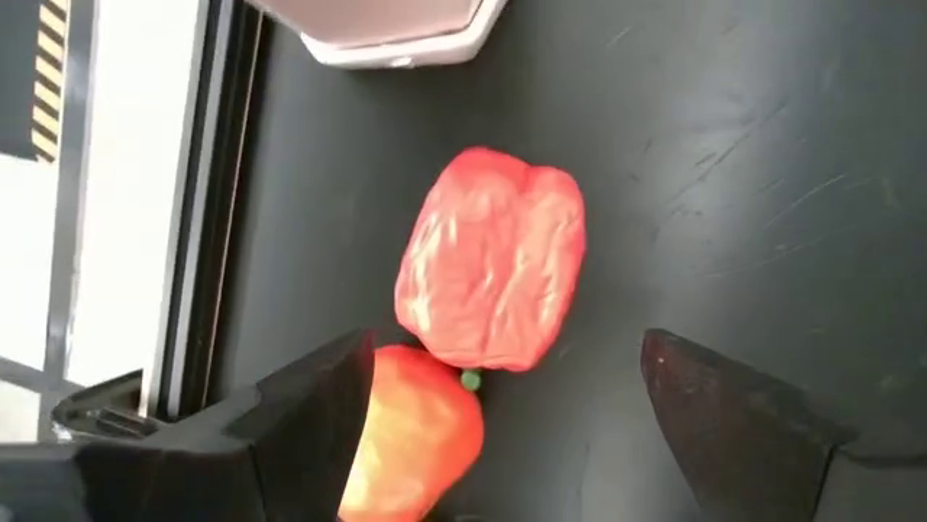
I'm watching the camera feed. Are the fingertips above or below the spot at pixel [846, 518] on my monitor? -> Above
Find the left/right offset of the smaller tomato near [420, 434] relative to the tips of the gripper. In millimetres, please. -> 28 millimetres to the left
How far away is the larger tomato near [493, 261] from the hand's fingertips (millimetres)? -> Around 58 millimetres
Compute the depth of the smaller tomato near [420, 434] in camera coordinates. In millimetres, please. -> Around 175 millimetres
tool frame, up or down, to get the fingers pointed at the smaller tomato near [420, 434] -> Down
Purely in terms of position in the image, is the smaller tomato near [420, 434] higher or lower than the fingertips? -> Lower
